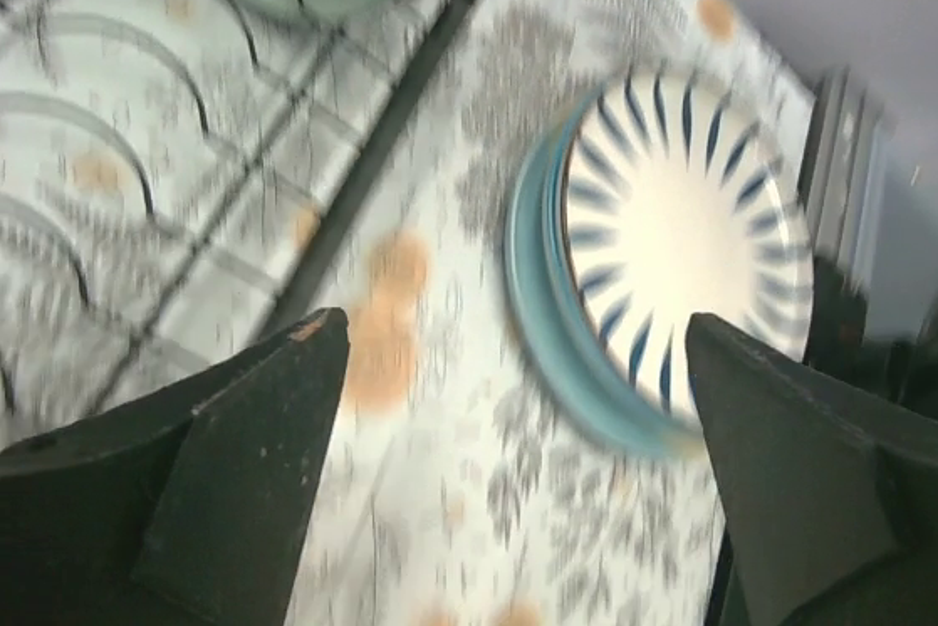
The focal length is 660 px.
- Which way across the photo must the dish rack at (193,146) be dragged so that it reaches the top plate at (682,222)? Answer right or left. Answer in JSON.
- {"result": "right"}
- Would the fingertips move past the top plate at (682,222) with the gripper advancing 7 cm? Answer in JSON.
- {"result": false}
- Would a robot that picked up the dish rack at (193,146) and carried it to the top plate at (682,222) need to move it farther from the camera or closer to the camera? Answer in JSON.
- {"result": "farther"}
